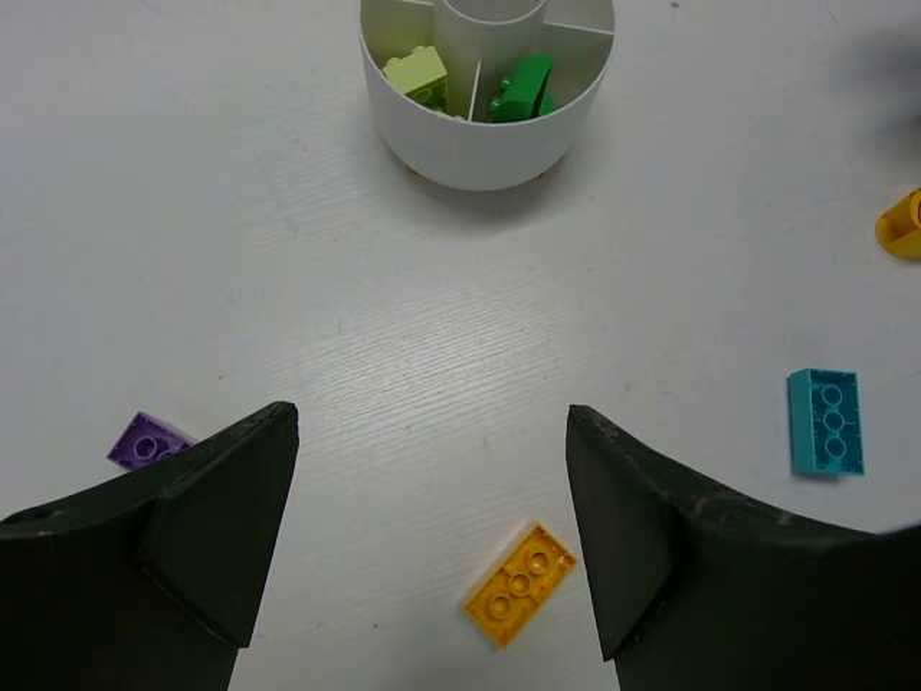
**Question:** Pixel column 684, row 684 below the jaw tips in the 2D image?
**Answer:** Yes

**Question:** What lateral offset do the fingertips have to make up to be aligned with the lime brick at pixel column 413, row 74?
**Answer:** Left by 1.6 cm

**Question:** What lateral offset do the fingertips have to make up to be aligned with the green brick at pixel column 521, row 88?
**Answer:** Right by 4.2 cm

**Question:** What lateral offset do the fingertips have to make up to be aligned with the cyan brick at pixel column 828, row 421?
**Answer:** Right by 24.1 cm

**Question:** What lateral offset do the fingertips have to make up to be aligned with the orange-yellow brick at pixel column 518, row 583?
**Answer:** Right by 4.4 cm

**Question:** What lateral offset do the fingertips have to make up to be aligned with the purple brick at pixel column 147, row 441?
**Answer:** Left by 17.1 cm

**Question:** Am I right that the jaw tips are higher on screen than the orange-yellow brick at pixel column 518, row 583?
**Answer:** Yes

